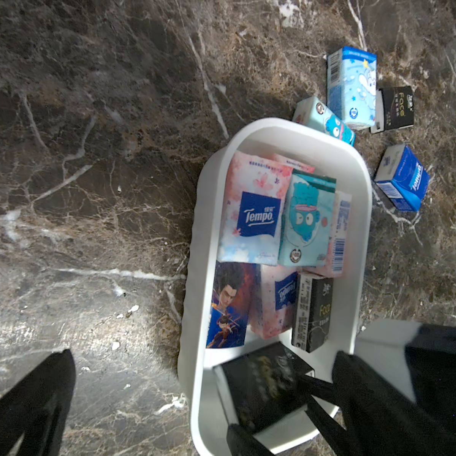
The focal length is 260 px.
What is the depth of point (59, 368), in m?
0.087
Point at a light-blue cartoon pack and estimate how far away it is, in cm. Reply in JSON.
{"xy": [311, 193], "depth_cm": 20.3}
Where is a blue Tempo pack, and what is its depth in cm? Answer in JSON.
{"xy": [402, 176], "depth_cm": 31.7}
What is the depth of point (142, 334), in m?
0.217
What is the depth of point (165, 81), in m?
0.210
